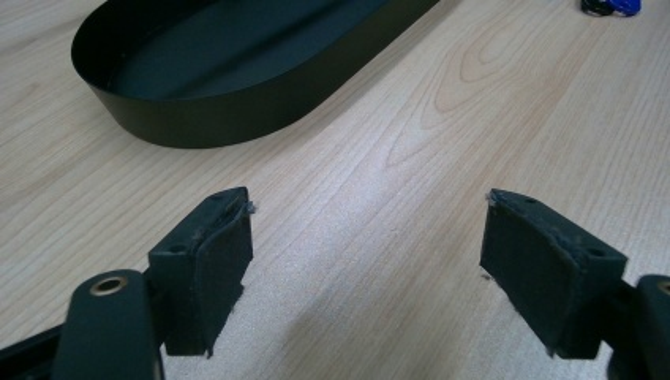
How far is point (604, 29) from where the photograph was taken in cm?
21.0

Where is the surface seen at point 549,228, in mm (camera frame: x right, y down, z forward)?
(47, 8, 75)

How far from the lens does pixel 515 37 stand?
214mm

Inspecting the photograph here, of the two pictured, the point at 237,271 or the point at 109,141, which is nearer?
the point at 237,271

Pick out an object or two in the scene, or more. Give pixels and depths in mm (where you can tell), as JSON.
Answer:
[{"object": "black oval tray", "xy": [228, 78], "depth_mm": 207}, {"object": "blue tag", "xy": [628, 7]}]

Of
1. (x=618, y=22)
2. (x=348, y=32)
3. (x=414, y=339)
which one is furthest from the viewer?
(x=618, y=22)

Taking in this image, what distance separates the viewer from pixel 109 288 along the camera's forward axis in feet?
0.21

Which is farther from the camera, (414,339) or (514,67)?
(514,67)

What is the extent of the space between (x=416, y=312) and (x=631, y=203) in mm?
104

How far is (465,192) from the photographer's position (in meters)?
0.15

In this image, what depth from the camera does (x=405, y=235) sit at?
0.14m

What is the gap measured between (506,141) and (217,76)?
16.7cm

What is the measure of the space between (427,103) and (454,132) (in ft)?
0.08

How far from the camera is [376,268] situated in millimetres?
134

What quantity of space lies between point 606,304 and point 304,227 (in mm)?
104

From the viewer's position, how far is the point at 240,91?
15.6 centimetres

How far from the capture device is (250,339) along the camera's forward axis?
0.12m

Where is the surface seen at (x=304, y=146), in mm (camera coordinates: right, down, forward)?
(-16, -22, 173)
